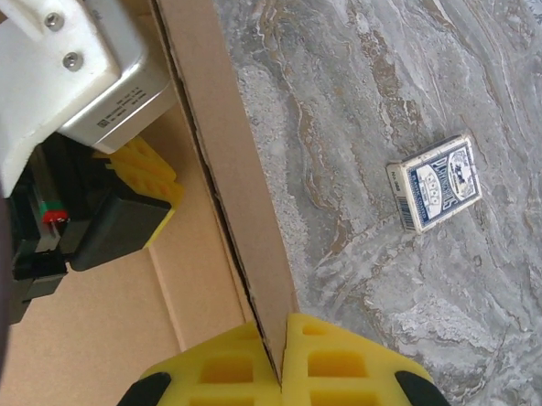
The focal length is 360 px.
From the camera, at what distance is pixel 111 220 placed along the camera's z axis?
0.16 meters

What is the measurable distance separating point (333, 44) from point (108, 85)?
0.23m

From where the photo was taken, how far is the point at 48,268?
5.53 inches

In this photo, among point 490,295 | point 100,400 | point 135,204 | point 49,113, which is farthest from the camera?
point 490,295

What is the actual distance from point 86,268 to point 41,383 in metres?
0.10

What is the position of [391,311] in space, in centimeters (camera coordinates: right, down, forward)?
(11.1, 10.0, 33.0)

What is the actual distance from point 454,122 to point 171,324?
31.8cm

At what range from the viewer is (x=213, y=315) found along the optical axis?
0.26m

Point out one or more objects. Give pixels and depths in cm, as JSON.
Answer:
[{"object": "small blue-and-white card pack", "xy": [433, 183], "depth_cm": 31.7}]

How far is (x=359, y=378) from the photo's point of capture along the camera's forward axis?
63 mm

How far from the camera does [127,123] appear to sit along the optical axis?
133mm

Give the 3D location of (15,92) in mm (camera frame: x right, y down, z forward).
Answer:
(-80, -35, 112)

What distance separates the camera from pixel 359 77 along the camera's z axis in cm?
30.2

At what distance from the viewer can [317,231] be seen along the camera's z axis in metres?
0.29

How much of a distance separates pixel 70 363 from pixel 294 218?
180mm

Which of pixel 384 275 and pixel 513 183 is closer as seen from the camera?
pixel 384 275

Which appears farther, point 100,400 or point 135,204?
point 100,400

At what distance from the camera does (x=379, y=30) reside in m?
0.31
